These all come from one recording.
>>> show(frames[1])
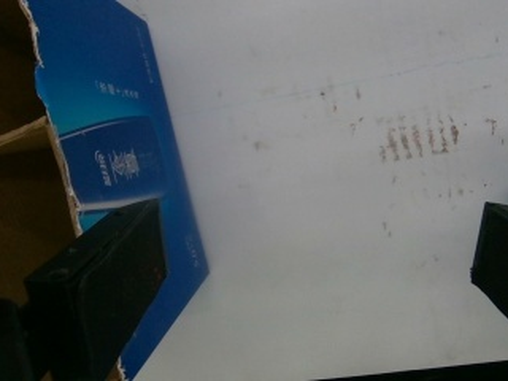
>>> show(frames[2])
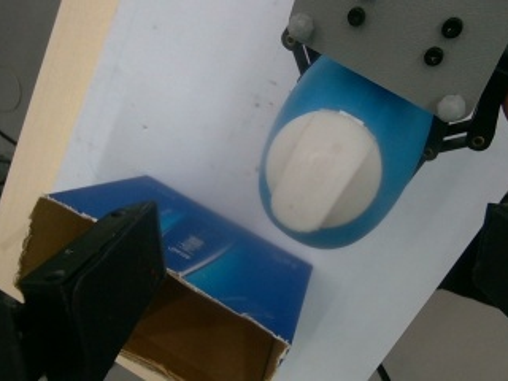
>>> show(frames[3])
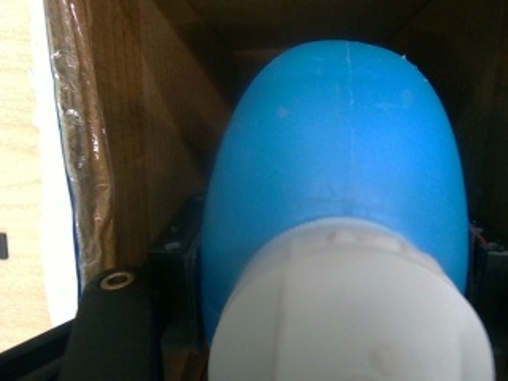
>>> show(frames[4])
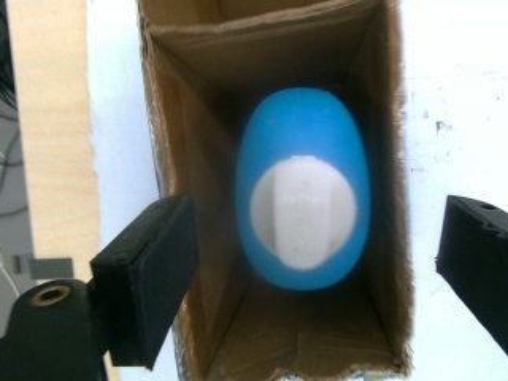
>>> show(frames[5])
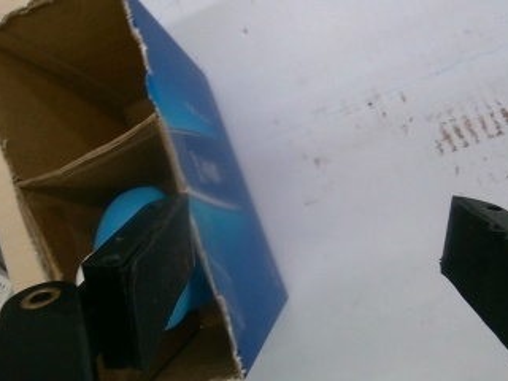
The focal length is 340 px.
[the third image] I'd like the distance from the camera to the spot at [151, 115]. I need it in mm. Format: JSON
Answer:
{"value_mm": 95}
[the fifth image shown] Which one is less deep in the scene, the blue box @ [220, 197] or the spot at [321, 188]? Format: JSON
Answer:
{"value": "blue box @ [220, 197]"}
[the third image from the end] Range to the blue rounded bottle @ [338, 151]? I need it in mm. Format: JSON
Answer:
{"value_mm": 68}
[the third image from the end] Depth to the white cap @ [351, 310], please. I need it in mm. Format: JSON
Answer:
{"value_mm": 51}
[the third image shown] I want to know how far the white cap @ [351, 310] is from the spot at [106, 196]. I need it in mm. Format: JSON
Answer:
{"value_mm": 54}
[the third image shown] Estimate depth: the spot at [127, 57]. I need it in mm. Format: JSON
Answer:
{"value_mm": 83}
